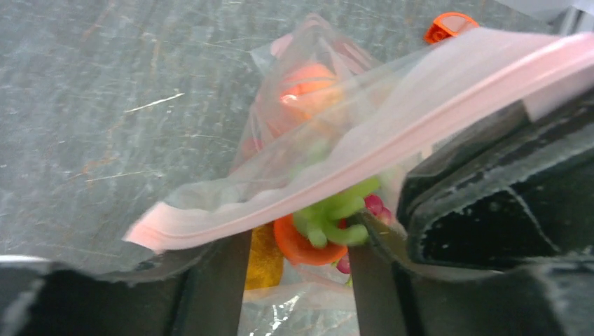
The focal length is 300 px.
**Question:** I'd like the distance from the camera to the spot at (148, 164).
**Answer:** About 33.7 cm.

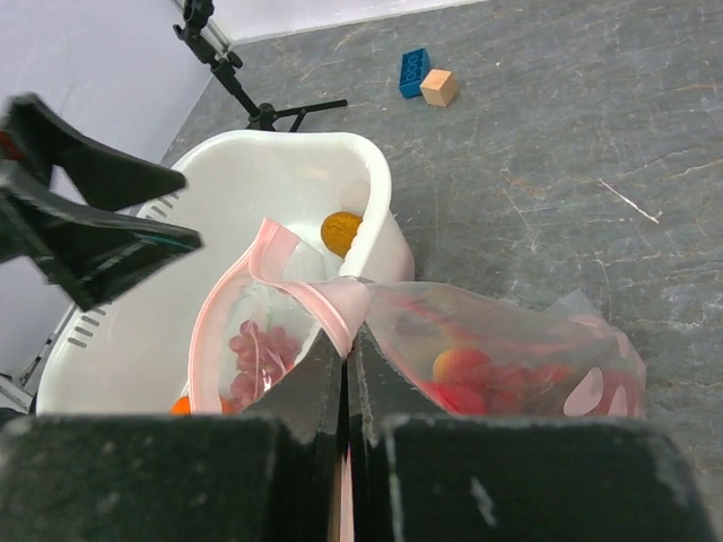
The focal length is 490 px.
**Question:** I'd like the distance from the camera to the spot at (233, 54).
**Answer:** About 58.6 cm.

